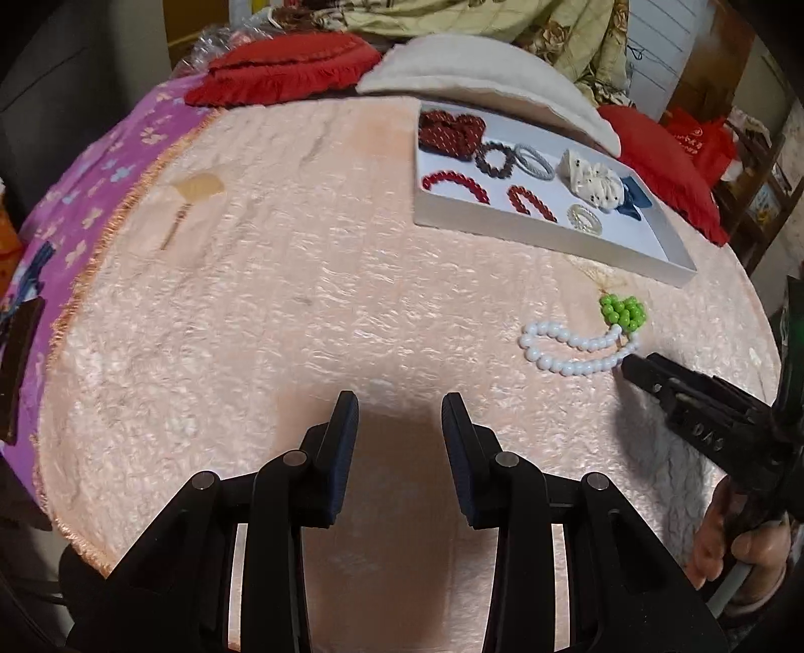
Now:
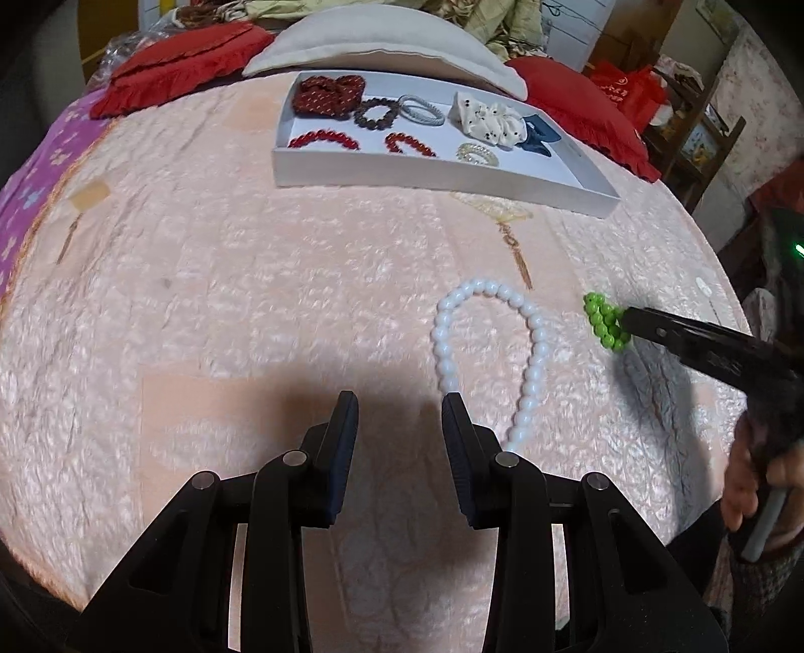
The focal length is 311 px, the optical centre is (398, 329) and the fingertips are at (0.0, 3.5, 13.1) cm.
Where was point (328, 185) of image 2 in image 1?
[461, 231]
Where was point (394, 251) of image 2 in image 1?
[522, 309]
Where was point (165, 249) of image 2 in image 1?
[301, 267]
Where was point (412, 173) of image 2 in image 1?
[537, 234]
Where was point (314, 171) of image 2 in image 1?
[451, 217]
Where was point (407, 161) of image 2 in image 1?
[534, 224]
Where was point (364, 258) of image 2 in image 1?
[498, 313]
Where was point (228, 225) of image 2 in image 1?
[369, 256]
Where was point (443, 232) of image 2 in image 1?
[559, 294]
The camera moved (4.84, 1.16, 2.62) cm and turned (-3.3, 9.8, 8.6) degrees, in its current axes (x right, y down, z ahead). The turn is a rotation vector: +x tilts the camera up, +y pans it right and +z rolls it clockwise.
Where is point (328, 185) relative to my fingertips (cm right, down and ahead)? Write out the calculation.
Match in image 1: (461, 231)
Lens distortion: too large to triangulate
Estimated depth ≈ 20.5 cm
Right of the camera ≈ -5.1 cm
Down from the camera ≈ -10.5 cm
Offset = (right, down, depth) - fingertips = (-5.1, -10.5, 20.5) - (0.0, 3.5, 13.1) = (-5.1, -14.0, 7.4) cm
Would the fingertips close on that exact spot? no
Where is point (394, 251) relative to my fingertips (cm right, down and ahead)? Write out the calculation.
Match in image 1: (522, 309)
Lens distortion: too large to triangulate
Estimated depth ≈ 18.6 cm
Right of the camera = (x - centre x) × depth / focal length = (394 - 398) × 18.6 / 311 = -0.2 cm
Down from the camera = (y - centre y) × depth / focal length = (251 - 329) × 18.6 / 311 = -4.7 cm
Offset = (right, down, depth) - fingertips = (-0.2, -4.7, 18.6) - (0.0, 3.5, 13.1) = (-0.2, -8.2, 5.5) cm
Would the fingertips close on that exact spot? no
